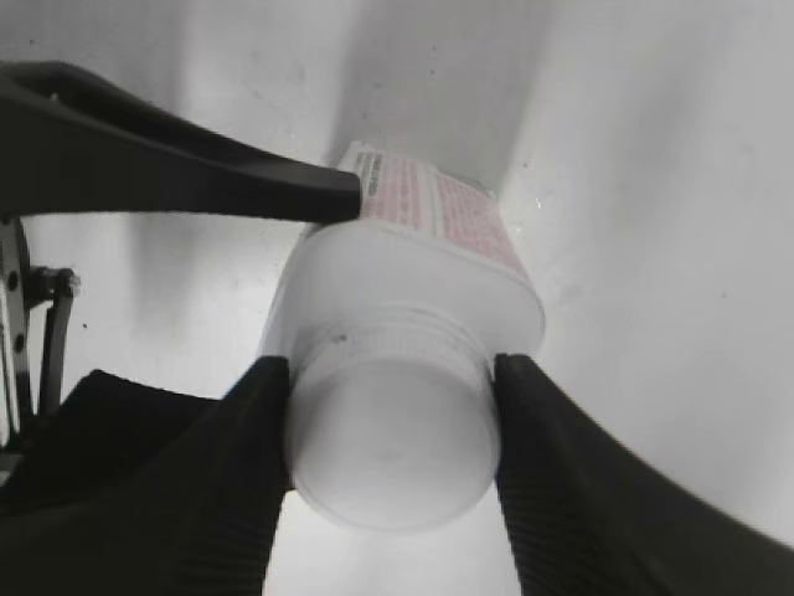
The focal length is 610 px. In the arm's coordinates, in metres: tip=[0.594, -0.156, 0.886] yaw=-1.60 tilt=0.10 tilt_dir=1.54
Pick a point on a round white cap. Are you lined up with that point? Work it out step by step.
Round white cap: pixel (391, 440)
Where the gripper would land: (393, 403)
Offset right in the picture ~ 0.001 m
Offset up in the picture ~ 0.003 m
Picture right, in the arm's axes = (cos(yaw), sin(yaw)) = (cos(-1.60), sin(-1.60)) = (-0.029, -1.000)
Picture up, in the arm's axes = (-sin(yaw), cos(yaw)) = (1.000, -0.029)
Move = offset right * picture right + offset up * picture up = 0.001 * (-0.029, -1.000) + 0.003 * (1.000, -0.029) = (0.003, -0.001) m
New position = tip + move = (0.594, -0.156) + (0.003, -0.001) = (0.597, -0.157) m
Distance to move = sqrt(0.003**2 + (-0.001)**2) = 0.003 m
Lined up (within 0.02 m)? 0.003 < 0.02, so yes
